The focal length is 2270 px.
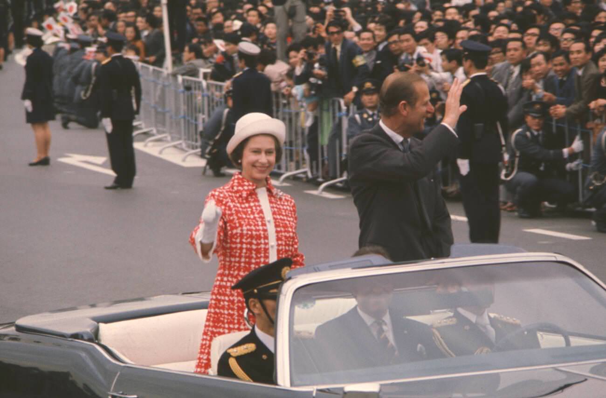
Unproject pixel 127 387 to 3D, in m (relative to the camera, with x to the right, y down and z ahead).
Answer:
(-0.64, 0.69, 8.29)

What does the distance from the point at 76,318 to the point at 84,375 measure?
4.85 feet

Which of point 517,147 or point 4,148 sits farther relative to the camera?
point 4,148

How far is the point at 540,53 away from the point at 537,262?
1717 cm

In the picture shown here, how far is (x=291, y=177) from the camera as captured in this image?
3192 centimetres

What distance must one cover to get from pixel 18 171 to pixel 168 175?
248 cm

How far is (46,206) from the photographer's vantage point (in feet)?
90.6

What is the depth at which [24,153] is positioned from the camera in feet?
127

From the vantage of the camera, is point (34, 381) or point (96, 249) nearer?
point (34, 381)

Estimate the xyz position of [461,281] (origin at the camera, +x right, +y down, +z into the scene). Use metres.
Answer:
(0.54, 0.28, 7.71)

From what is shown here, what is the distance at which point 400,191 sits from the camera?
1021cm

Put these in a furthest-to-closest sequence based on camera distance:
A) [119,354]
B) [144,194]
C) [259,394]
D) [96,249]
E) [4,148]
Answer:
[4,148] → [144,194] → [96,249] → [119,354] → [259,394]

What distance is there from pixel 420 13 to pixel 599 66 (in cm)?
1117

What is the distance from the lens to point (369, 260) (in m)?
7.96

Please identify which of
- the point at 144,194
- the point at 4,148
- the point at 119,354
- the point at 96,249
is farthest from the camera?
the point at 4,148

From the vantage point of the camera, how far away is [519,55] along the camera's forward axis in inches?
1023

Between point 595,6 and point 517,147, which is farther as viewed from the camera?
point 595,6

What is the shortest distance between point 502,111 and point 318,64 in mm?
10810

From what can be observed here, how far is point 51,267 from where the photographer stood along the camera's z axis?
20.5 metres

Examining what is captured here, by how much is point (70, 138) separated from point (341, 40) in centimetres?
1609

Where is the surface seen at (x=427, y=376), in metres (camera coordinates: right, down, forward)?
(0.39, 0.56, 7.14)

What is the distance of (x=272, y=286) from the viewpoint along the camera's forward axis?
8.41 metres

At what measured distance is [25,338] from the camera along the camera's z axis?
986 cm
